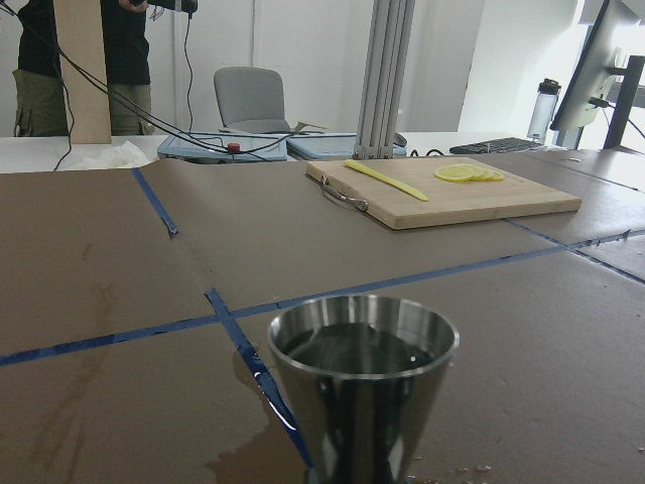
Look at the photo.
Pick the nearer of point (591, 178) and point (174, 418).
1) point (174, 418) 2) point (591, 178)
1)

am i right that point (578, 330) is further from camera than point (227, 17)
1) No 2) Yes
1)

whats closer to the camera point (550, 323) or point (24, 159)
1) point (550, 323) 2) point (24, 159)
1)

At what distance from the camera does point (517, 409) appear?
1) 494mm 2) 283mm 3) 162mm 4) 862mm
2)

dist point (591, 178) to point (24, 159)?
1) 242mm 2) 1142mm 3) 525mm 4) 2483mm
2)

